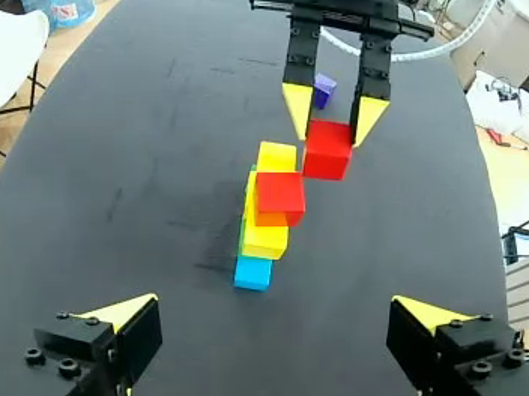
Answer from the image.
Q: To stretch a string straight from the camera to one object, which needs the shorter string, the purple cube at x=323, y=89 or the solid red cube at x=326, y=140?
A: The solid red cube
Q: If the purple cube at x=323, y=89 and the solid red cube at x=326, y=140 swapped places, would the purple cube at x=323, y=89 look bigger to the camera afterward?
A: Yes
